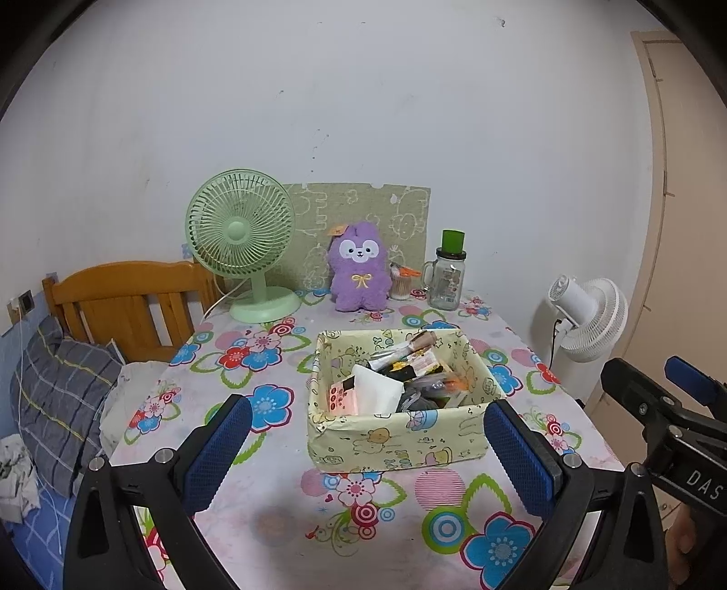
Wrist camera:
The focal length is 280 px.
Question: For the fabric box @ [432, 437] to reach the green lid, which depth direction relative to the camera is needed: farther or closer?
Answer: Farther.

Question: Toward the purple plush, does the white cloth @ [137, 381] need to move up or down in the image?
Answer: Up.

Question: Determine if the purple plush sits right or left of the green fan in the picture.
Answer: Right.

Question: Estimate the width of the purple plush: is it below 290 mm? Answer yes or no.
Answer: Yes.

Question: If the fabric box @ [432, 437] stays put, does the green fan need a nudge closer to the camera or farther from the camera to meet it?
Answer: Closer.

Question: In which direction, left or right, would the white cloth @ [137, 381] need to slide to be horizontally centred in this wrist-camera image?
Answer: Right.

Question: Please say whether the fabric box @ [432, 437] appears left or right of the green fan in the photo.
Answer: Right.

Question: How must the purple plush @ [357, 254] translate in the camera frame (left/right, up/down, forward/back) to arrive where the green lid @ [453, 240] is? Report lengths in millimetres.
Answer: Right: 215 mm / up: 30 mm / back: 34 mm.

